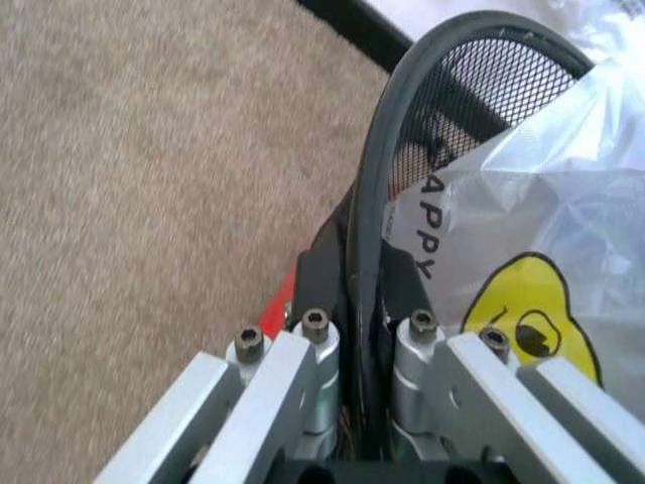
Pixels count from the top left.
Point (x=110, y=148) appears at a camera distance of 300 millimeters.
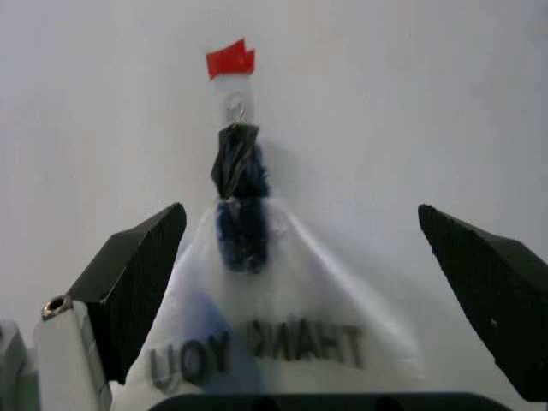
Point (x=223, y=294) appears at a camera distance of 301 millimeters.
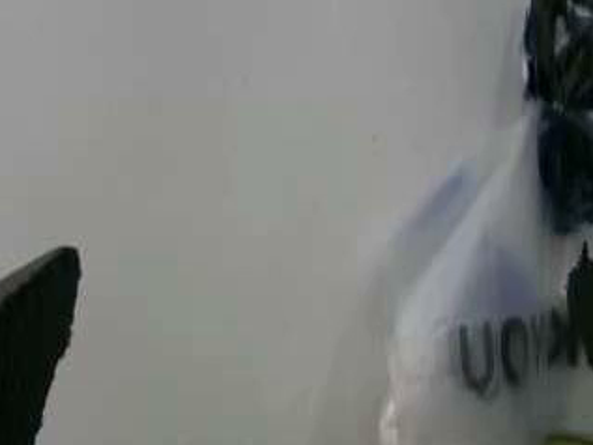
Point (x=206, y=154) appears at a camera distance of 396 millimeters.
